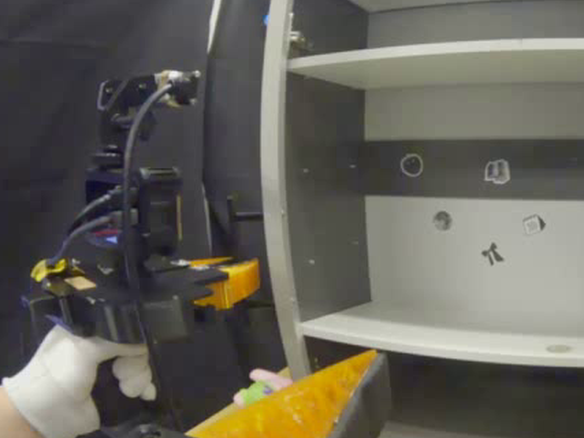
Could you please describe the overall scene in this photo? An open, pale cabinet with shelves stands on the right, with a few small markings or stickers on its back panel. On the left, a white-gloved hand holds a black device with cables and orange gripper fingers in front of dark fabric. Another orange gripper finger reaches in from the bottom edge, near a small pink and green object.
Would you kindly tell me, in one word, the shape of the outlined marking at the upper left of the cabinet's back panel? Round
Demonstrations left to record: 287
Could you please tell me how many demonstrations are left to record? There are 287 demonstrations left to record.
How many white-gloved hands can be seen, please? There is one white-gloved hand in view.
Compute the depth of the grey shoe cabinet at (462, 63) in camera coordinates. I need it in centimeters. 51.6
